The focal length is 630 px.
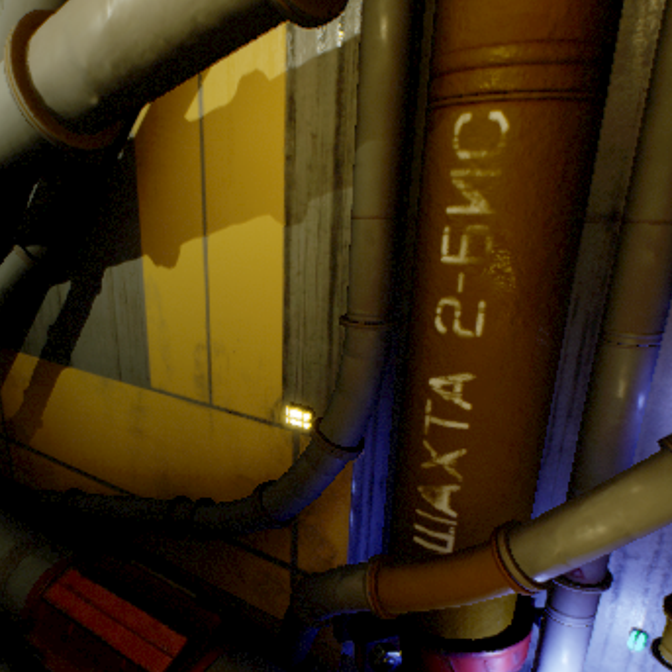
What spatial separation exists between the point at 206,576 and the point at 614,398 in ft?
11.1

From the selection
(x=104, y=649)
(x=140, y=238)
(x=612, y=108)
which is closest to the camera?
(x=612, y=108)

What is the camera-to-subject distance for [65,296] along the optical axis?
17.1ft

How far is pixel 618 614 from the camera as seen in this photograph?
11.7 feet

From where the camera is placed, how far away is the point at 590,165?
119 inches

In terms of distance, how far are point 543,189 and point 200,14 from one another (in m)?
1.53

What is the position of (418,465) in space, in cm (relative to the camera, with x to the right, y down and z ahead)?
(42, 69, 330)

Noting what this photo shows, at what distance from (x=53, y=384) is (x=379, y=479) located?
3298mm

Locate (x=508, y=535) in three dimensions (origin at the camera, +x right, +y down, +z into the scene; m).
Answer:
(0.74, 0.88, 2.75)

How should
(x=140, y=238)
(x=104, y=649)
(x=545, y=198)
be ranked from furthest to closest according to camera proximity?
1. (x=140, y=238)
2. (x=104, y=649)
3. (x=545, y=198)

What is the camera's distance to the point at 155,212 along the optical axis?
443 cm

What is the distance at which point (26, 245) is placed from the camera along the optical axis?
4.48 metres

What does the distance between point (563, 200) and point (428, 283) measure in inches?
25.3

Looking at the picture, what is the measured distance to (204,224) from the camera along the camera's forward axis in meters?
4.19

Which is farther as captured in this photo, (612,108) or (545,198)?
(612,108)

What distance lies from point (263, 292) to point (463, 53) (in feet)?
5.65

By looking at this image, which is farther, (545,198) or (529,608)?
(529,608)

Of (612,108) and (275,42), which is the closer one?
(612,108)

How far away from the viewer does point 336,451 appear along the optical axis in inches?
139

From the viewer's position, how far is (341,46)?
11.4ft

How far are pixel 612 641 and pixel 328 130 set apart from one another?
3.27 meters

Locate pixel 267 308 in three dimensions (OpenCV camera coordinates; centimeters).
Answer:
(-45, -15, 402)

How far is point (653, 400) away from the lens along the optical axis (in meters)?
3.34
